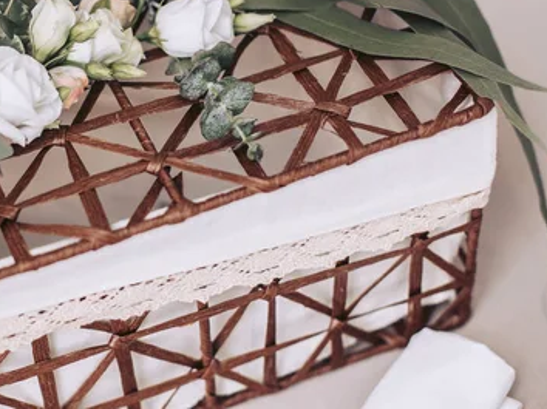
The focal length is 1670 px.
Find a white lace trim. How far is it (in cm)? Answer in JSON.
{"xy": [166, 290], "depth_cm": 77.8}
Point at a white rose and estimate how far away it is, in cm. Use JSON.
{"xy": [10, 93], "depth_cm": 75.8}
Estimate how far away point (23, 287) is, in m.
0.755
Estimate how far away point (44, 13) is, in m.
0.787
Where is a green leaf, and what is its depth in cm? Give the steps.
Position in the image: (399, 43)
Opposite edges: (281, 13), (541, 87)
Size in pixels = sqrt((541 - 281)^2 + (87 - 13)^2) = 270 px
Physical size: about 13.1 cm
Distance = focal length * physical size / size in pixels = 1670 * 13.1 / 270 = 81.0 cm
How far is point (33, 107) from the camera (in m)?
0.763
